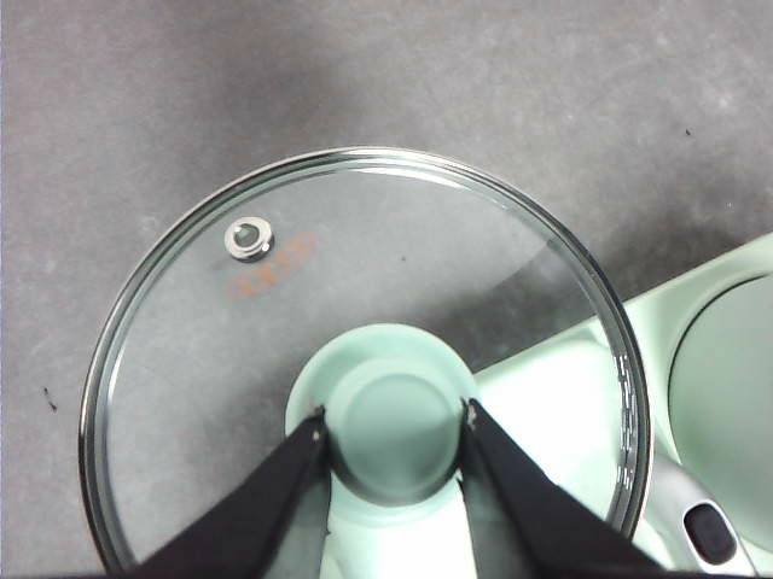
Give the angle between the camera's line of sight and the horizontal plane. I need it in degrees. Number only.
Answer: 80
